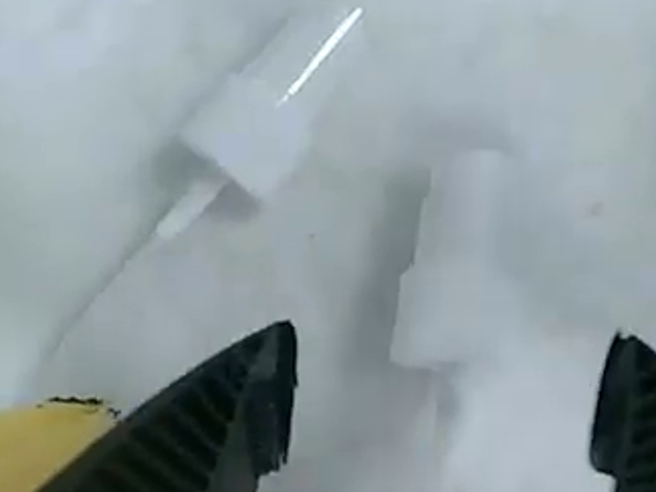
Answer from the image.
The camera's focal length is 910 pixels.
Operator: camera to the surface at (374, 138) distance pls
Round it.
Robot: Approximately 19 cm
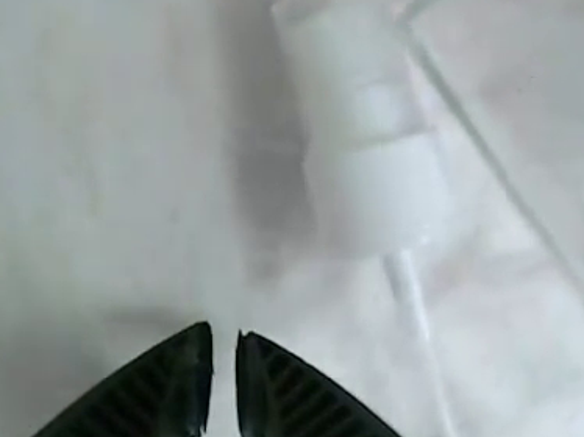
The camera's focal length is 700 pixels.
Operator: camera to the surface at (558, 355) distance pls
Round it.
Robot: Approximately 14 cm
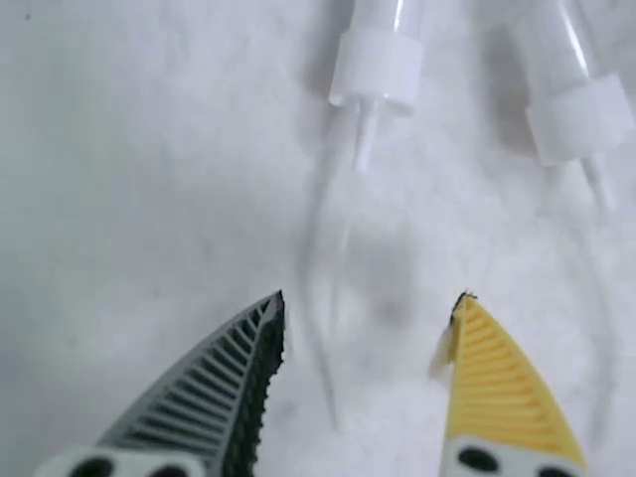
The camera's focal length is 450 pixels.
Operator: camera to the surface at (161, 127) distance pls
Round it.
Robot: Approximately 13 cm
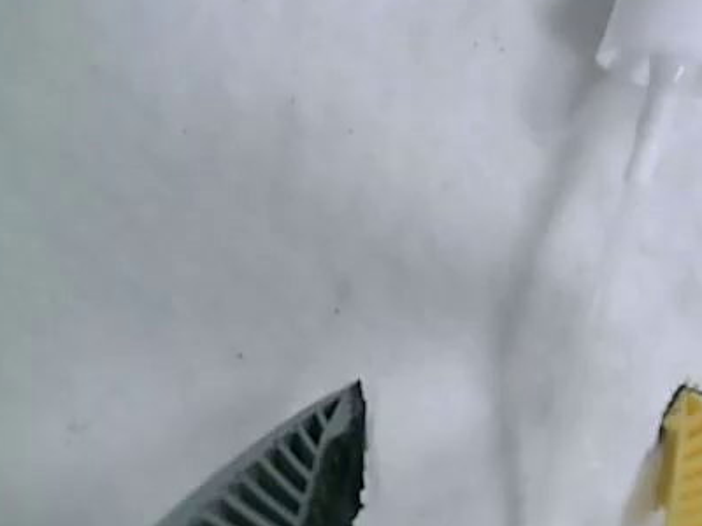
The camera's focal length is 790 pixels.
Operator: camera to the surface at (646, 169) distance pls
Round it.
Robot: Approximately 13 cm
